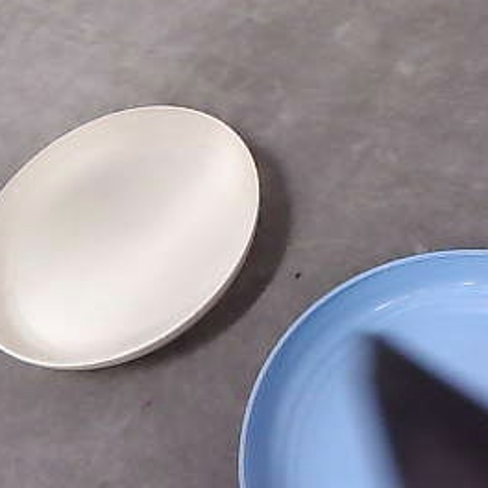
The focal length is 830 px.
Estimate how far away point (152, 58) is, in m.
0.65
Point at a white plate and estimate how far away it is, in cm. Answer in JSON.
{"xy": [121, 231], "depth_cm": 53.8}
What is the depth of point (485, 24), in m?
0.54
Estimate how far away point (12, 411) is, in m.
0.49
